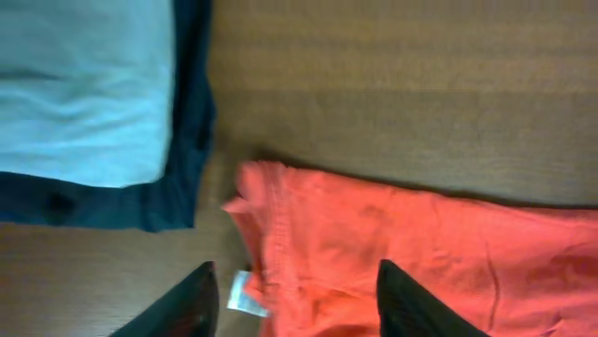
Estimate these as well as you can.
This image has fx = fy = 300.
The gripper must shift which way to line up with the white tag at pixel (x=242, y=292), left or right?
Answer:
Left
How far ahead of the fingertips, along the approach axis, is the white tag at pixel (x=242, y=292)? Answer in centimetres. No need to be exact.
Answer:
Approximately 13 cm
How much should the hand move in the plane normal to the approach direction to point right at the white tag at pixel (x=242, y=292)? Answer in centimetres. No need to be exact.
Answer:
Left 5 cm / down 15 cm
